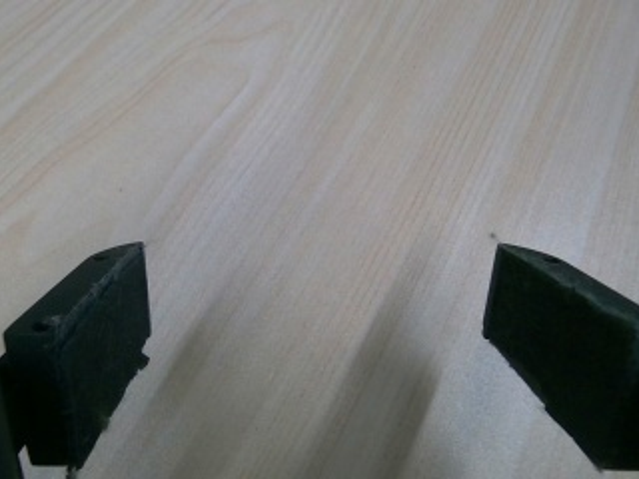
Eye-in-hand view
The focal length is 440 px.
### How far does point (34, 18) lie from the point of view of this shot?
about 157 millimetres

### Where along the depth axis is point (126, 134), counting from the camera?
about 141 millimetres

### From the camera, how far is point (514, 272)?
about 90 millimetres

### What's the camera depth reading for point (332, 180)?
about 142 millimetres

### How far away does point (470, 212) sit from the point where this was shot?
about 143 millimetres

